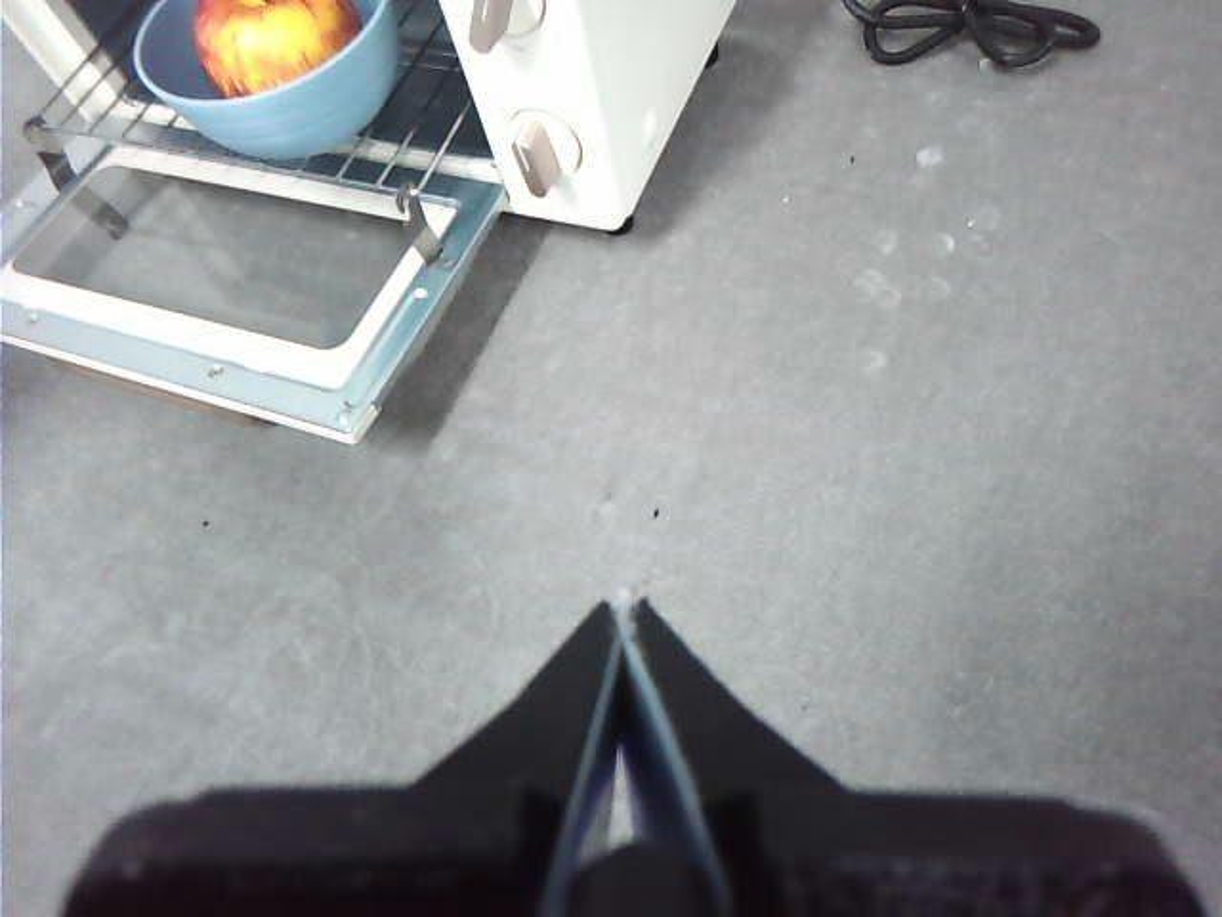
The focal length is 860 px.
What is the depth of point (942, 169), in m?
0.464
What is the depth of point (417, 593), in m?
0.383
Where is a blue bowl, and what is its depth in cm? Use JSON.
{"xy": [308, 115], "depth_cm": 37.0}
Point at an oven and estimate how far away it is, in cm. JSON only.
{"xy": [527, 106], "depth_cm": 38.5}
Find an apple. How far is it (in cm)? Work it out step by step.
Location: (256, 46)
Endpoints: (197, 48), (340, 48)
Size in pixels = 340 - 197 = 143 px
Physical size ≈ 6.1 cm
Distance = focal length × physical size / size in pixels = 860 × 6.1 / 143 = 36.7 cm
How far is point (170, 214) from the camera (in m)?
0.539
